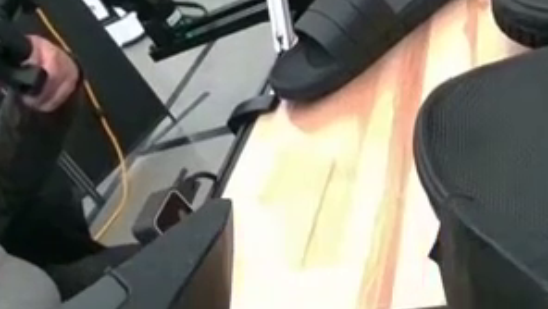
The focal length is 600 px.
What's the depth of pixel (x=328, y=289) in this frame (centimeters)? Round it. 39 cm from the camera.
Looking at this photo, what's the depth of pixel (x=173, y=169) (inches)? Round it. Roughly 87 in from the viewpoint.
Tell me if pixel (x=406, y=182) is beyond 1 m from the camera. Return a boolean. false
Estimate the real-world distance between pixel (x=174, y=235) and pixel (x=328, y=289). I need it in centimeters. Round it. Approximately 32 cm.
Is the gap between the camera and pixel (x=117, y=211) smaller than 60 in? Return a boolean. false
